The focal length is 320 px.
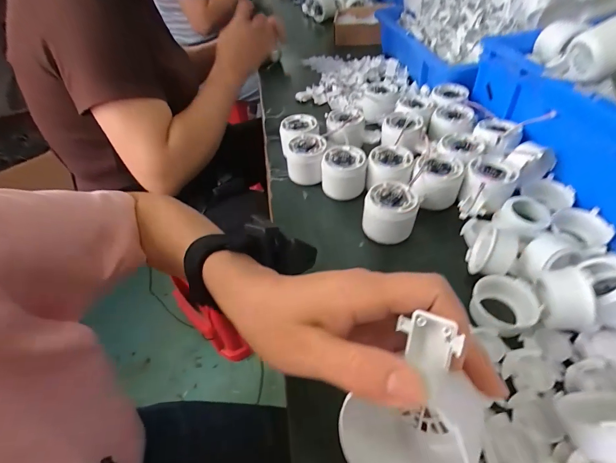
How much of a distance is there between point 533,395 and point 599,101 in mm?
293

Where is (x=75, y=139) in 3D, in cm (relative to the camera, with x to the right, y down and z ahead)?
(-39.2, -15.5, 53.9)

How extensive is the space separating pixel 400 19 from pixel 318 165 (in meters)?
0.54

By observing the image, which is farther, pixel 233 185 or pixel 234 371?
pixel 234 371

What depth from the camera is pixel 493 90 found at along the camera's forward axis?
479 mm

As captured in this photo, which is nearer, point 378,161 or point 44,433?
point 44,433

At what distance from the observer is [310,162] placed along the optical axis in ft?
1.39

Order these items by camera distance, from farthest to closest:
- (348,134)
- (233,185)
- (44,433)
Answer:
1. (233,185)
2. (348,134)
3. (44,433)

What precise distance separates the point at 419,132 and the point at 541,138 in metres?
0.14

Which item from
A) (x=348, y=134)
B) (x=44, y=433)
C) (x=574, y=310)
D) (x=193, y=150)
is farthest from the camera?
(x=193, y=150)

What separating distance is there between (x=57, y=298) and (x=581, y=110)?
52.3 centimetres

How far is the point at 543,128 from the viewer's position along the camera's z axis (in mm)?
388

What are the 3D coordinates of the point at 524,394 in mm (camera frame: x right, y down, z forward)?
(169, 128, 250)

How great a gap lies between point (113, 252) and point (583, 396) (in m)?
0.39

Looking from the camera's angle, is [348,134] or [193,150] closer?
[348,134]

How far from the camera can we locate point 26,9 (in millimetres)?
410

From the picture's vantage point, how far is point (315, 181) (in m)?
0.45

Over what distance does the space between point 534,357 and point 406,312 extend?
192mm

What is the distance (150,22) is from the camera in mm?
570

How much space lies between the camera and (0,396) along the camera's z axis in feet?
0.58

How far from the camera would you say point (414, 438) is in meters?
0.18

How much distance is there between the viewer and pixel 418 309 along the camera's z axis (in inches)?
6.03

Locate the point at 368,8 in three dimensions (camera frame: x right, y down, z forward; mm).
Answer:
(170, -625, 896)
